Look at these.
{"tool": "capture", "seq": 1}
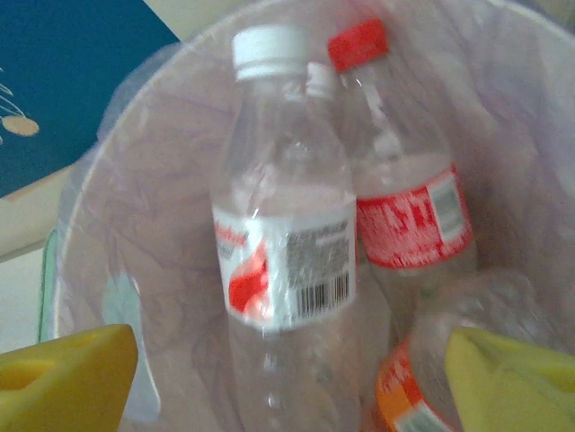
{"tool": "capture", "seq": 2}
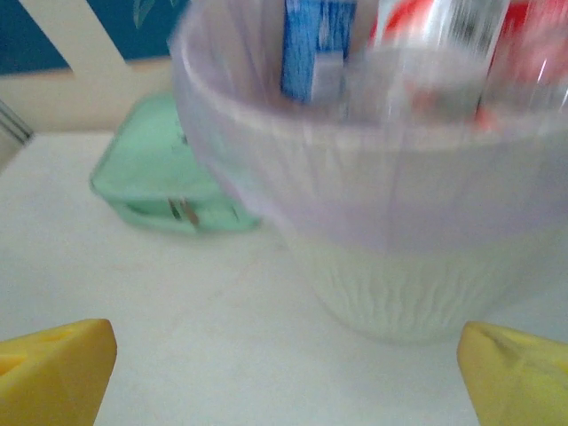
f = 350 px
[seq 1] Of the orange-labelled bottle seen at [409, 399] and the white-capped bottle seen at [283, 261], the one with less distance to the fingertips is the white-capped bottle.
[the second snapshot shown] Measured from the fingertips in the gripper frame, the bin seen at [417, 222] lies 0.053 metres right, 0.005 metres up and 0.057 metres forward.
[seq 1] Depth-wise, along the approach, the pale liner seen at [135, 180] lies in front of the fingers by 0.136 metres.
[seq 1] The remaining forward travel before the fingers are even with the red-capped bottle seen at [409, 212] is 0.094 metres.
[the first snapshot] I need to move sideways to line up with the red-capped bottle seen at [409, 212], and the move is 0.061 metres right.
